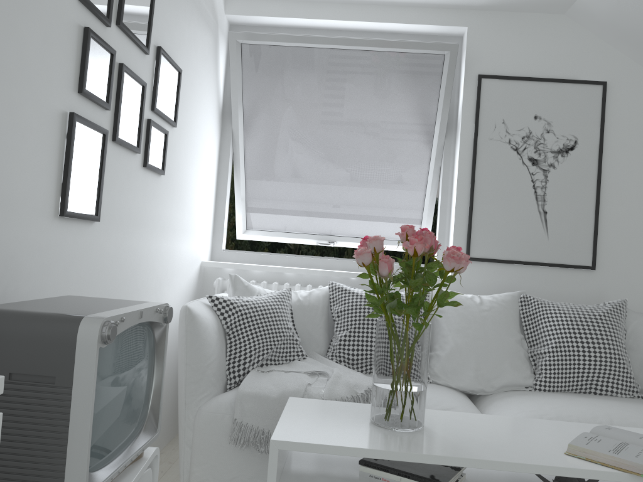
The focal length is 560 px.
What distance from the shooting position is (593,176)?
315cm

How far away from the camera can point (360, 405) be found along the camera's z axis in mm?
1855

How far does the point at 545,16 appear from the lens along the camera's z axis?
320 cm

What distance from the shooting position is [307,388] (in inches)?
85.7

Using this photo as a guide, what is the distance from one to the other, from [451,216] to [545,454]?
1.96 metres

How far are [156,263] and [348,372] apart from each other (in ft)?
3.18

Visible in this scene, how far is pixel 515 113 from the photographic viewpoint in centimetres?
318

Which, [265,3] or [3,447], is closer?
[3,447]

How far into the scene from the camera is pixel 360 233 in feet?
12.2

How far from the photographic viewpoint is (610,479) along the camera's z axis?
4.58ft

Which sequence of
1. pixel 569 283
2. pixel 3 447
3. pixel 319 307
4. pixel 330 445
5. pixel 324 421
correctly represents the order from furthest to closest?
1. pixel 569 283
2. pixel 319 307
3. pixel 324 421
4. pixel 330 445
5. pixel 3 447

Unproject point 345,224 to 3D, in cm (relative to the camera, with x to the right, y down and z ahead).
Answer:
(16, -11, 370)

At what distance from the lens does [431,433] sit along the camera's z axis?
1.60m

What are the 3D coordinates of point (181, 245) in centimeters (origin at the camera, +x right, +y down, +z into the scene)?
(-70, 2, 279)

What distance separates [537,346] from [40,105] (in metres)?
2.31

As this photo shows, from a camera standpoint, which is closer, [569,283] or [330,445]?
[330,445]

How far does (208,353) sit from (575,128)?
2372mm

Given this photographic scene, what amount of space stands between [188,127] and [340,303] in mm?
1159

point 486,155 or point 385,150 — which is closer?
point 486,155

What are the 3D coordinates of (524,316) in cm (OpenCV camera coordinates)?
(100, 38, 276)

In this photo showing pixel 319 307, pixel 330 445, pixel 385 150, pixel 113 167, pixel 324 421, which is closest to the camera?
pixel 330 445

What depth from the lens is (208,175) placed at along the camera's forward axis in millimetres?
3194

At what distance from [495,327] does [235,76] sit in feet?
6.61
